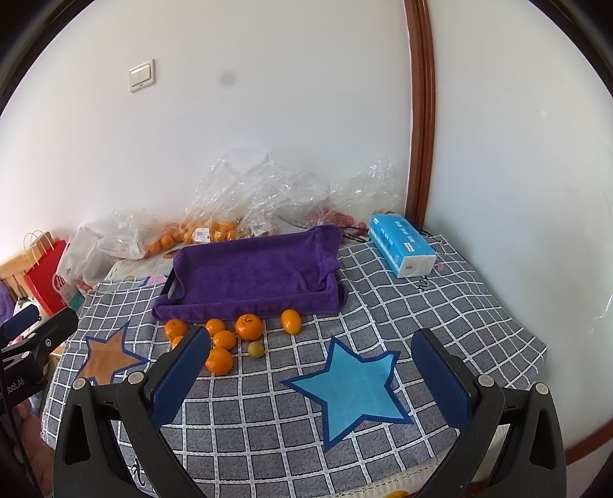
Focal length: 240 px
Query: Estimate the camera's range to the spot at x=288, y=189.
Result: 48.5 centimeters.
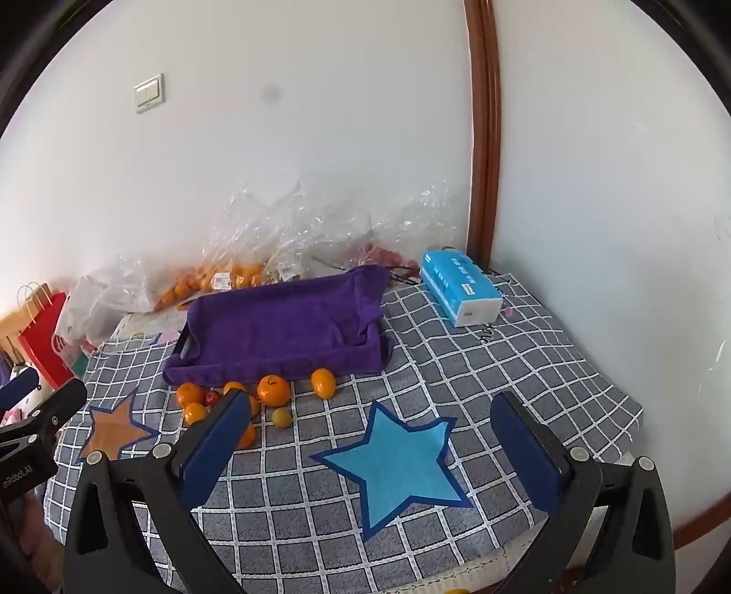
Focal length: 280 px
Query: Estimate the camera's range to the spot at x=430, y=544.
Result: 19.4 centimeters.
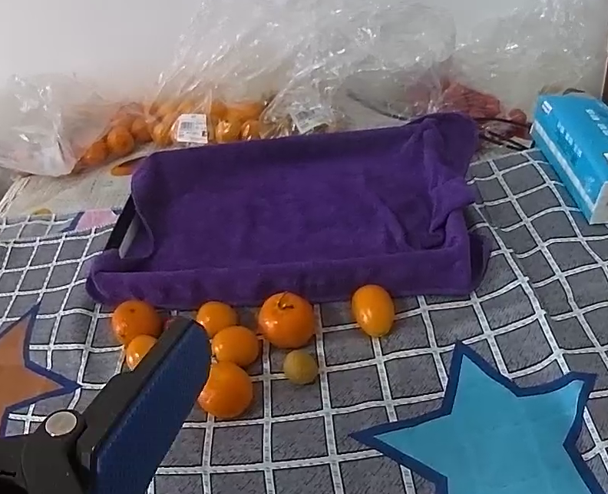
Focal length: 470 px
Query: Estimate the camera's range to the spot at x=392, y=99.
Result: 52.7 centimeters.
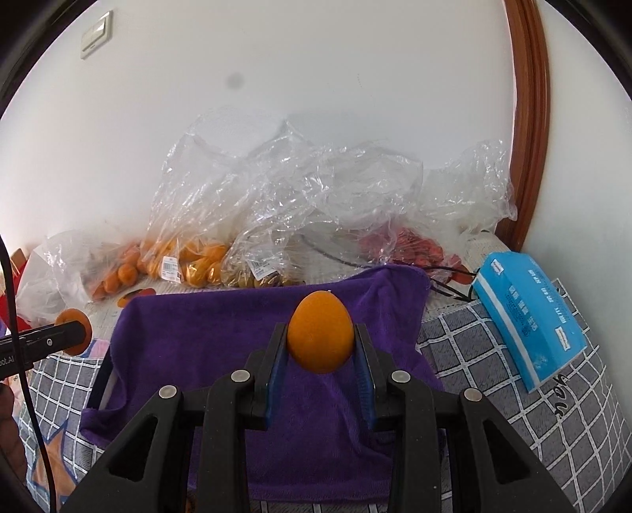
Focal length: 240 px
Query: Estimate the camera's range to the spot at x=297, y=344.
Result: 9.8 centimeters.
